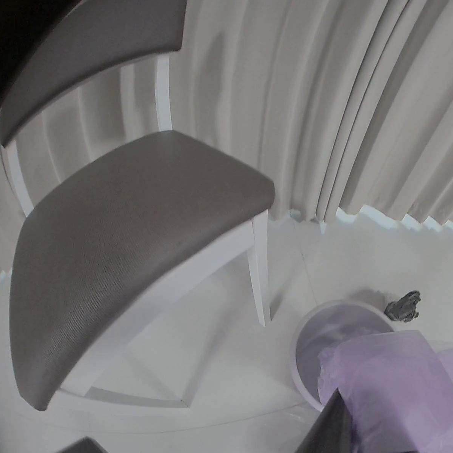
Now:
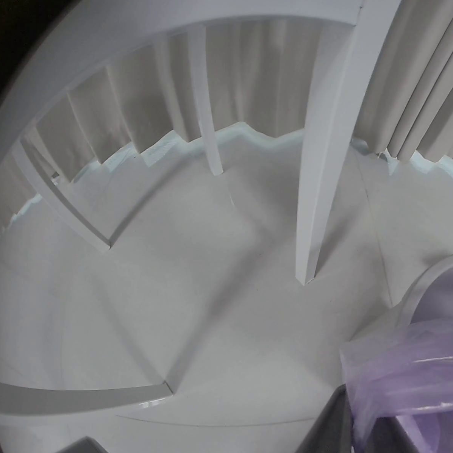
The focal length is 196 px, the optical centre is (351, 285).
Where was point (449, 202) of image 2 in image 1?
[369, 246]
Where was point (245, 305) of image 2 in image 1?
[230, 344]
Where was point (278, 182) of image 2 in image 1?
[240, 257]
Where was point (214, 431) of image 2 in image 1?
[219, 428]
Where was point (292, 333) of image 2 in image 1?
[261, 357]
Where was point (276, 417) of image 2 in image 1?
[258, 412]
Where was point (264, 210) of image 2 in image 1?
[233, 279]
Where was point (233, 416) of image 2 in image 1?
[230, 415]
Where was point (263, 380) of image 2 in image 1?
[247, 389]
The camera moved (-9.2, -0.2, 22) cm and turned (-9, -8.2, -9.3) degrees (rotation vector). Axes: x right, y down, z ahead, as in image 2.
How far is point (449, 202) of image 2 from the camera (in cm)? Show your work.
Match in image 1: (369, 246)
Lens distortion: too large to triangulate
Depth by eye ≈ 59.7 cm
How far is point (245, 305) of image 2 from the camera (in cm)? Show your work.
Match in image 1: (230, 344)
Lens distortion: too large to triangulate
Depth by eye ≈ 32.2 cm
